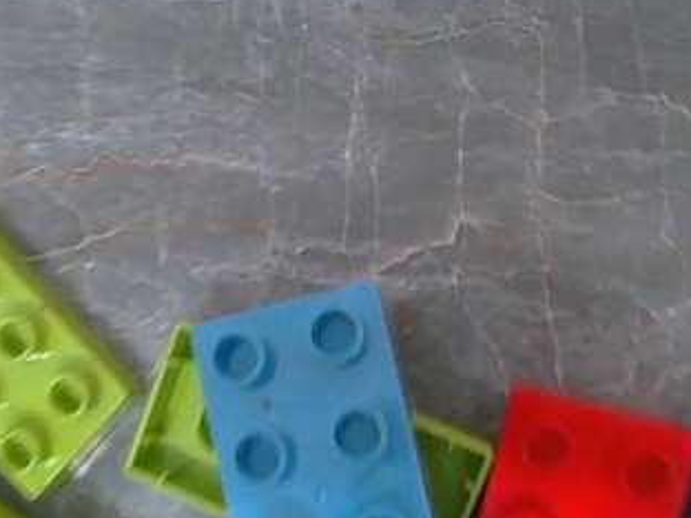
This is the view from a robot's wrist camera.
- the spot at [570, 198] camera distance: 164mm
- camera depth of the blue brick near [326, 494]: 133mm
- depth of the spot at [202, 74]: 179mm
